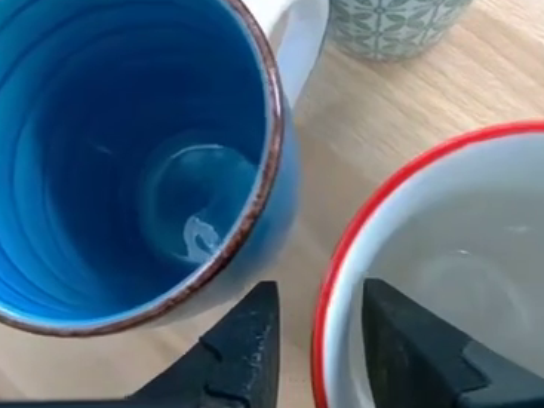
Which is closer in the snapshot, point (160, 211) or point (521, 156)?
point (521, 156)

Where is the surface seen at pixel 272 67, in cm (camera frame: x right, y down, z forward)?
(0.0, -2.8, 10.1)

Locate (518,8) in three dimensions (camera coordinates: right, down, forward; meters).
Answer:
(0.101, -0.080, 0.198)

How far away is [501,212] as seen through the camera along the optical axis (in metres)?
0.135

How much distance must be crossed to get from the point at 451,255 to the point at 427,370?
104 mm

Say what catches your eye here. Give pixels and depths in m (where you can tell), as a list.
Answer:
- blue mug (92,146): 0.160 m
- red-rimmed white mug (535,249)

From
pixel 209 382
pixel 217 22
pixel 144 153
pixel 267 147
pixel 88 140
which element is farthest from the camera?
pixel 144 153

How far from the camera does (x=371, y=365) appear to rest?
9.2 cm

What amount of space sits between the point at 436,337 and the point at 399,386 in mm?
11

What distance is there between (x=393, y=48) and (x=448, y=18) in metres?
0.022

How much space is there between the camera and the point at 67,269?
0.136m

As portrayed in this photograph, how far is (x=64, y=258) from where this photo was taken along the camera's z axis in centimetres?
13.8

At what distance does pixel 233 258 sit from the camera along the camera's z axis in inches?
3.77

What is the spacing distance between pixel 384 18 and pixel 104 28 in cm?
8.7

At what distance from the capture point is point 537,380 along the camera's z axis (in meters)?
0.063

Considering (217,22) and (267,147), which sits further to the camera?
(217,22)

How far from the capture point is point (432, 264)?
166mm

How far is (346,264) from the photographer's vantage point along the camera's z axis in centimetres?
9.8
